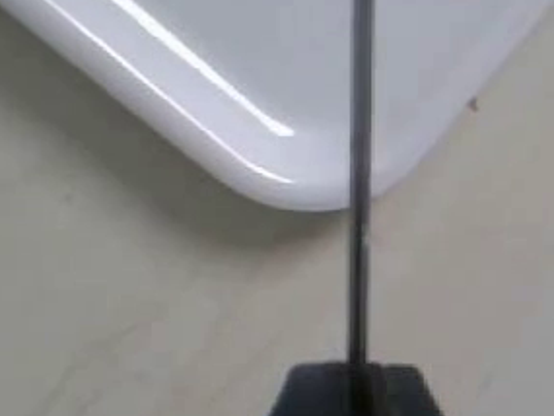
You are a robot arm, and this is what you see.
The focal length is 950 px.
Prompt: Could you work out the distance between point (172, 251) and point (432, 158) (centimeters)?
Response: About 6.1 cm.

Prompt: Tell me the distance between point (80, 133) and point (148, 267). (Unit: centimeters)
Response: About 3.1 cm.

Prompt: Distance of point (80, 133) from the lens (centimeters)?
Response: About 19.5 cm.

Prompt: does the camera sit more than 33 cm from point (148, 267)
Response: No.

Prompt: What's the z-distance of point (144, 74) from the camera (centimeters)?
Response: About 18.9 cm.

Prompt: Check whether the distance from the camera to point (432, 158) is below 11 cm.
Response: No.

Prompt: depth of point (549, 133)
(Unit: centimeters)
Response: About 21.6 cm.

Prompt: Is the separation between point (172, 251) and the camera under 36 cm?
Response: Yes.

